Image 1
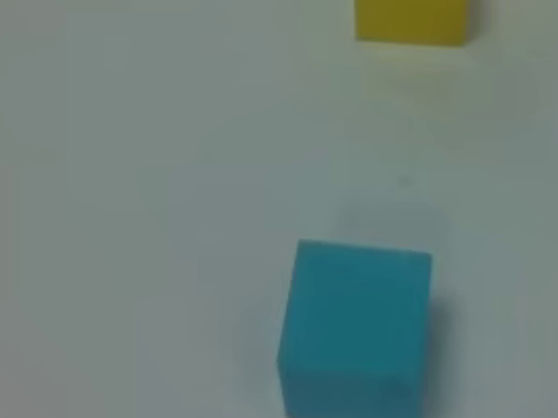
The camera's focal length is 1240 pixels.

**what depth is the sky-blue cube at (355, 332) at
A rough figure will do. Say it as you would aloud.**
thirty-four centimetres

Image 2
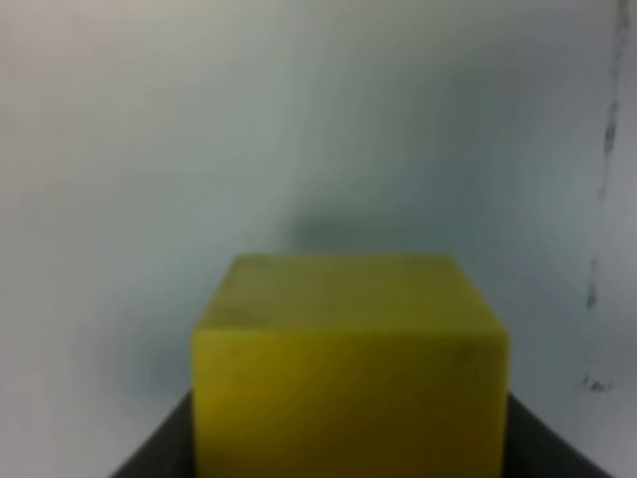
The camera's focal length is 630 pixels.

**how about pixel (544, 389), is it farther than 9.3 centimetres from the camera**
yes

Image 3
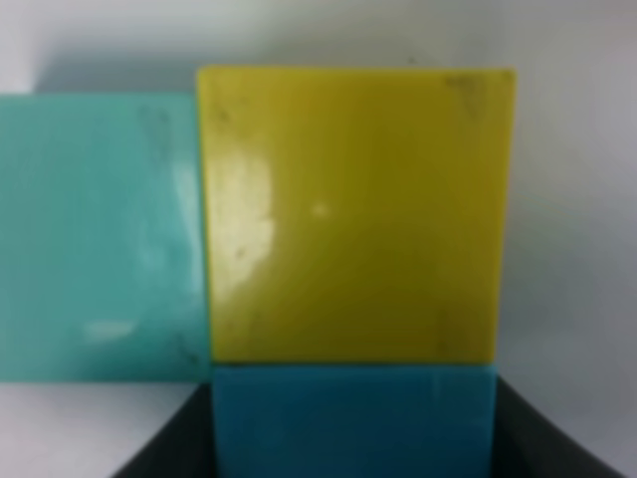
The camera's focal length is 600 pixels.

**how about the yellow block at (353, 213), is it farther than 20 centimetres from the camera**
no

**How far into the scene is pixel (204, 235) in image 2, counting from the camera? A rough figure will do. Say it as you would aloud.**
sixteen centimetres

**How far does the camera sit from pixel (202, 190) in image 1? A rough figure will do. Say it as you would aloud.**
forty-two centimetres

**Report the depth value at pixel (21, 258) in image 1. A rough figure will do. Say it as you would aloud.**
forty-one centimetres

